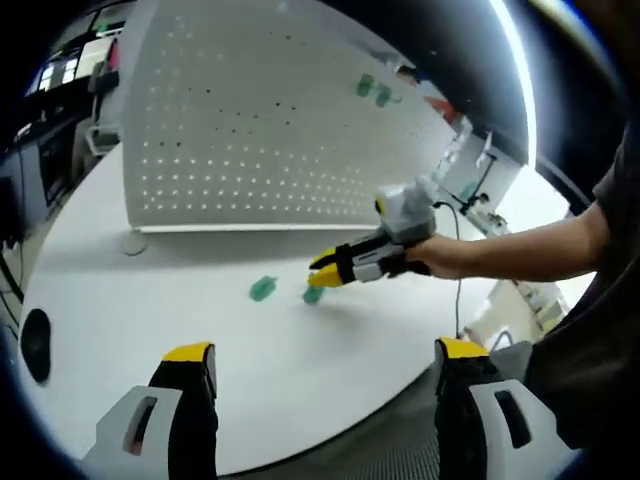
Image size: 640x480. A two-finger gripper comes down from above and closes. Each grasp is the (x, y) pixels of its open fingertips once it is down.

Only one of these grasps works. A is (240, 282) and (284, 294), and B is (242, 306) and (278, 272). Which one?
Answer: B

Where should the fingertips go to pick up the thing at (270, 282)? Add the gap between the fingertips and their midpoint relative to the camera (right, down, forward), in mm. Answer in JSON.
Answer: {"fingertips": [[241, 294], [281, 282]], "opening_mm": 68, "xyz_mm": [-88, 63, 295]}

